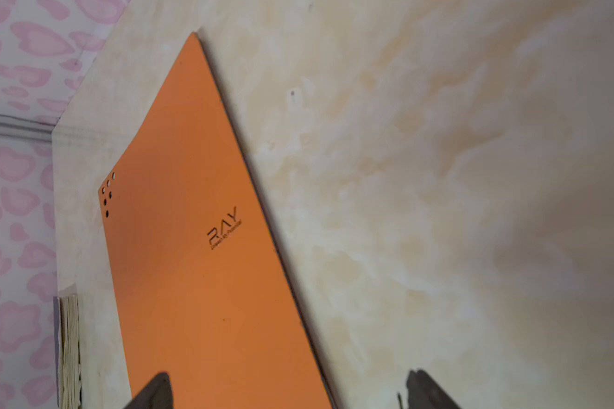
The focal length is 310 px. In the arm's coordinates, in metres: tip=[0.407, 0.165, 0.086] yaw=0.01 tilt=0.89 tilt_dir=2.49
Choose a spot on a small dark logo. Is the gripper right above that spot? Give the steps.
Small dark logo: at (224, 227)
Going straight down, the gripper lands at: (392, 327)
Offset right in the picture ≈ -0.124 m
Offset up in the picture ≈ 0.044 m
Picture right, in the arm's axes = (cos(yaw), sin(yaw)) = (cos(0.01), sin(0.01)) = (1.000, 0.010)
Picture up, in the arm's axes = (-sin(yaw), cos(yaw)) = (-0.010, 1.000)
Move = offset right × picture right + offset up × picture up = -0.124 × (1.000, 0.010) + 0.044 × (-0.010, 1.000) = (-0.124, 0.043) m
Goal = tip + move = (0.407, 0.165) + (-0.124, 0.043) = (0.283, 0.208) m
Distance to move = √((-0.124)² + 0.043²) = 0.131 m
Lined up (within 0.02 m)? 0.131 ≥ 0.02, so no
